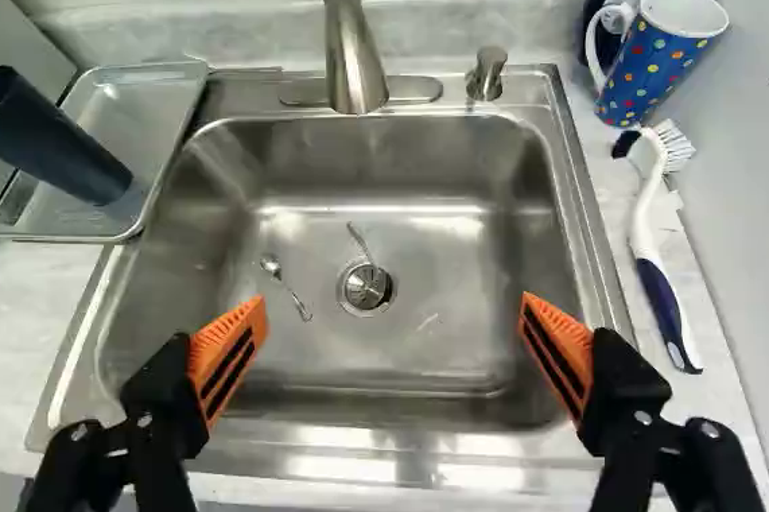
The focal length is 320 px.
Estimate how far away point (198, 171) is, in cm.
50.3
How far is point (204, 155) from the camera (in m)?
0.507
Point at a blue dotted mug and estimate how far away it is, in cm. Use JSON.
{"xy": [679, 23], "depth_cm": 33.0}
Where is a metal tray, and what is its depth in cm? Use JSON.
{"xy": [134, 108], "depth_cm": 52.7}
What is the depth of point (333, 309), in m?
0.578
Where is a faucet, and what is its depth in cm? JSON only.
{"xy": [356, 80], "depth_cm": 25.0}
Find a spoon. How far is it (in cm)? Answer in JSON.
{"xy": [268, 262], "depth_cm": 60.7}
